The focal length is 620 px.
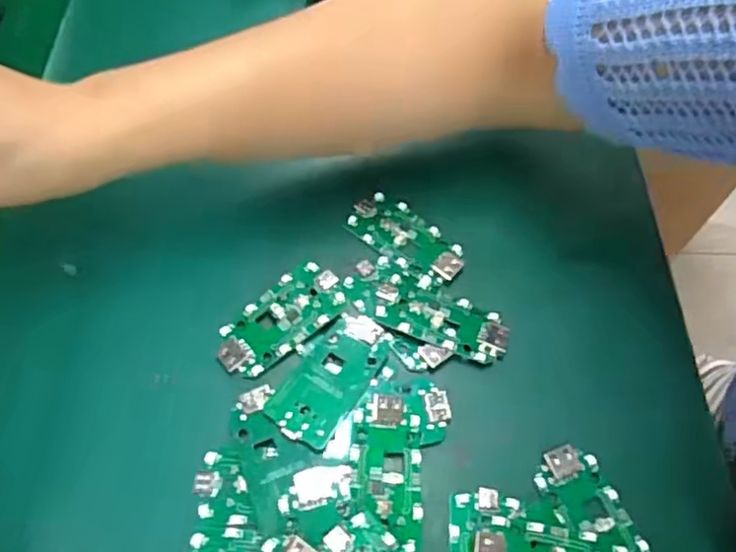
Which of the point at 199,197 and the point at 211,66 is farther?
the point at 199,197

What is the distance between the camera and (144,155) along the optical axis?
253 millimetres

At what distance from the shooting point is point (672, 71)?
0.763 feet

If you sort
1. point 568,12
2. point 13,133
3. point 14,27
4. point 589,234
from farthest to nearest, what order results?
point 14,27 > point 589,234 > point 568,12 > point 13,133

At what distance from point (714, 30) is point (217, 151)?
0.641 feet

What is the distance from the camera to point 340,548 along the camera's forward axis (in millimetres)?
235

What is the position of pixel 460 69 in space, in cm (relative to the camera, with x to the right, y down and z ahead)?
(4.1, -9.1, 27.6)

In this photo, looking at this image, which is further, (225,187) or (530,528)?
(225,187)

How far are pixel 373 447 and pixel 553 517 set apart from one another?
3.11 inches

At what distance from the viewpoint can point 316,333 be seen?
11.42 inches

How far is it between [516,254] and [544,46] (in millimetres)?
103

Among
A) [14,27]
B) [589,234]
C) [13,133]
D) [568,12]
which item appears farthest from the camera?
[14,27]

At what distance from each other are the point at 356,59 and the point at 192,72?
69 mm

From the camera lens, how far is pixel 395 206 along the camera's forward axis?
0.332 metres

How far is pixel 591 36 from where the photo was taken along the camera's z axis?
24.6 cm

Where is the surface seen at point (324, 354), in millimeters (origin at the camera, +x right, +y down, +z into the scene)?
(-20, 36, 286)

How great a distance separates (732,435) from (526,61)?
18.5 cm

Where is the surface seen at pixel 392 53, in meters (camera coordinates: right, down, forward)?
(0.011, -0.096, 0.270)

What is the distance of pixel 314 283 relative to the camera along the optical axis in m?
0.297

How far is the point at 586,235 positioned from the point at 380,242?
106 mm

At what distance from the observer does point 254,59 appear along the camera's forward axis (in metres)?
0.258

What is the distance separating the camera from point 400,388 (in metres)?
0.283

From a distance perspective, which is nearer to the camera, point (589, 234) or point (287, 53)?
point (287, 53)
